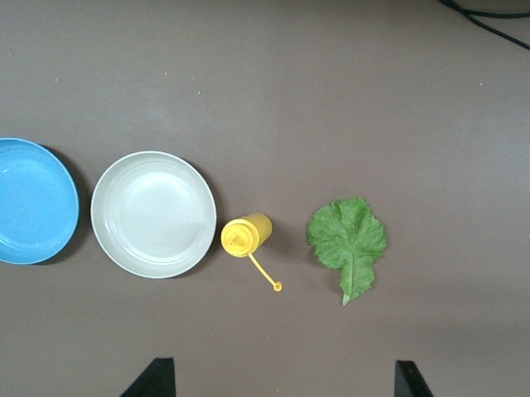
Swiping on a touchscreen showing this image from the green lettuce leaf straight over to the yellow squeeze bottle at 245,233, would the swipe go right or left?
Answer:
left
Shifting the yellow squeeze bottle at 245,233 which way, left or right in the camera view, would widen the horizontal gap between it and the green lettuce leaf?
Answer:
left
